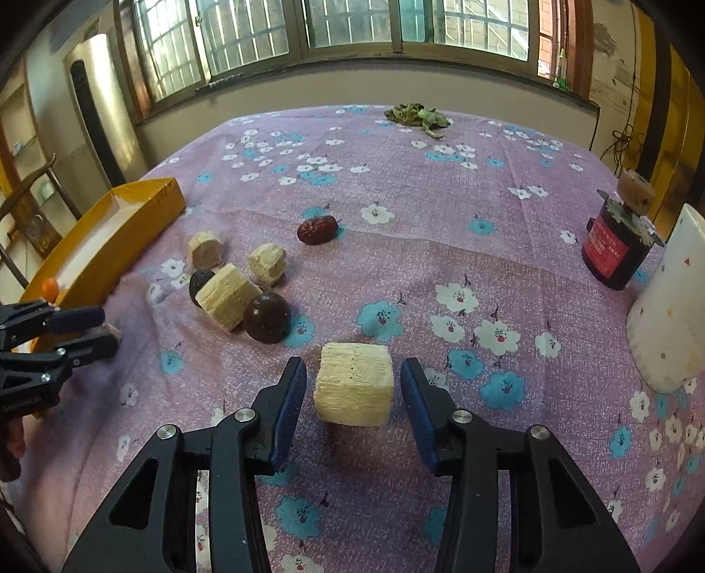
hey, in this photo is the red date on the left or right side of the flowered purple cloth at (441, 199)?
left
In comparison to the flowered purple cloth at (441, 199), how is the pale cube-like chunk placed relative to the camera: closer or farther?
closer
Given a 2 cm finger opening, is the pale cube-like chunk too wide?
yep
quick one: in the image, would the pale cube-like chunk go down or up to get to the flowered purple cloth at (441, 199)?
up
Relative to the red date at (317, 230), how far left/right, up/down and forward/back is the pale cube-like chunk at (354, 384), using the camera's directions? Give it in centimeters. Round it. Use signs: + is right and up and forward.
2, -8, -9
